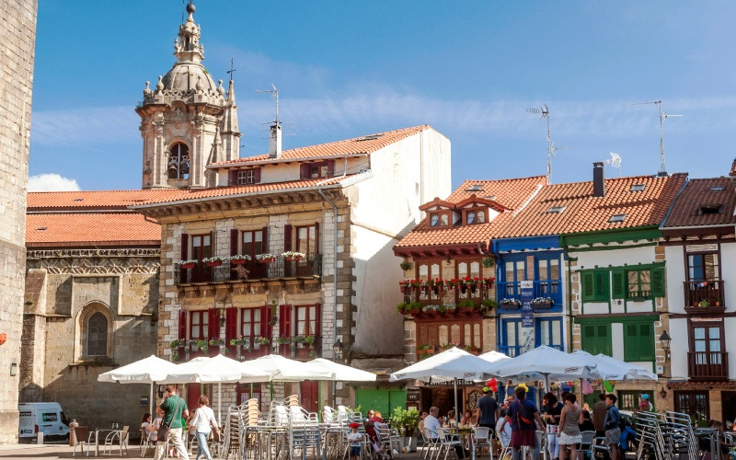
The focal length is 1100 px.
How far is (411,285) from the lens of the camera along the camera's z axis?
41406 mm

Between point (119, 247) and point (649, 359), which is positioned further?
point (119, 247)

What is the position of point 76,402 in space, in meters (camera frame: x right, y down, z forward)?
(-14.21, 8.42, 53.69)

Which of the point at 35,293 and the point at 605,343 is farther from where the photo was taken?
the point at 35,293

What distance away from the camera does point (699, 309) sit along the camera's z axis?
3697cm

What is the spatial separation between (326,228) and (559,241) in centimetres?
905

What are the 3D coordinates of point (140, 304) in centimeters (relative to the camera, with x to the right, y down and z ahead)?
(-1136, 369, 5488)

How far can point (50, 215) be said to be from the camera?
60.9m

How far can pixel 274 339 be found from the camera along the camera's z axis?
4303cm

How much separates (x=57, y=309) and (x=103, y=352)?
3221 millimetres

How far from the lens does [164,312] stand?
149 feet

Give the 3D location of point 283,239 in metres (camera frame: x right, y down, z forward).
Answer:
(-3.33, 0.38, 43.50)

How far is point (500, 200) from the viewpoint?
44.8 meters

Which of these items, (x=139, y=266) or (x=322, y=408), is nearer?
(x=322, y=408)

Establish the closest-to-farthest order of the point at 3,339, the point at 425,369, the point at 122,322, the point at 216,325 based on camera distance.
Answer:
the point at 425,369 < the point at 3,339 < the point at 216,325 < the point at 122,322

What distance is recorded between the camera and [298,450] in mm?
28672

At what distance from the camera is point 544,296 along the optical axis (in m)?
39.7

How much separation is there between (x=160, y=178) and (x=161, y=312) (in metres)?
34.7

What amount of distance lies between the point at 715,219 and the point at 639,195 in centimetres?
442

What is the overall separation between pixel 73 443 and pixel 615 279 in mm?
20987

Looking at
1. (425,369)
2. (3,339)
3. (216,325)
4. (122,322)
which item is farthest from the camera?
(122,322)

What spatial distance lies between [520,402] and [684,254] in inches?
728

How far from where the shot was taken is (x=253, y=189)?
4453 cm
